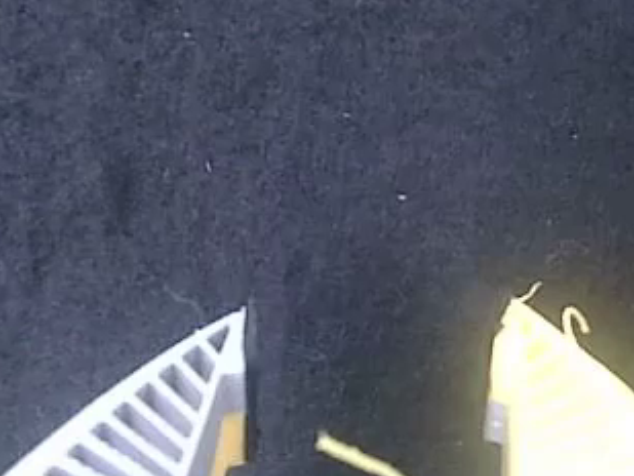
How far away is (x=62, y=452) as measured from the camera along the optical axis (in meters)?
0.100

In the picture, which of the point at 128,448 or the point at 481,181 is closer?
the point at 128,448

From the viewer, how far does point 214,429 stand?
0.111m

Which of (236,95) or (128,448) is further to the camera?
(236,95)

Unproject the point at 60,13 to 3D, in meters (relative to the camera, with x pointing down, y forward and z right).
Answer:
(-0.040, 0.168, -0.046)

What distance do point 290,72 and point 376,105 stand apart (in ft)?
0.055

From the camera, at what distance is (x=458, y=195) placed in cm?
16.7

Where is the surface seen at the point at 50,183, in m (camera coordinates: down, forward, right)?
(-0.009, 0.163, -0.046)

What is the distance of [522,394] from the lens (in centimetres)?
11.2

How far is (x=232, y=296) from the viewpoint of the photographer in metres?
0.162

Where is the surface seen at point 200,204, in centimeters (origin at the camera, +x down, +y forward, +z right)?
(-0.6, 16.4, -2.0)

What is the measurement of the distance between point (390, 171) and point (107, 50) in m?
0.055

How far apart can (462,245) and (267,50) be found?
0.050 m

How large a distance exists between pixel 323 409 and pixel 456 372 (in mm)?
24

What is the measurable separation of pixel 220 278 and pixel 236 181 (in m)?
0.017

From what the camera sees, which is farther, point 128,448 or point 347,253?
point 347,253

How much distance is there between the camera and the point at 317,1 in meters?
0.172

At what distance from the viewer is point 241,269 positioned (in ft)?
0.533

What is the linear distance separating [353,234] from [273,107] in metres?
0.027

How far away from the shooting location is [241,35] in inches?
6.68

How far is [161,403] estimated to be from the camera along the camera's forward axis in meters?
0.111
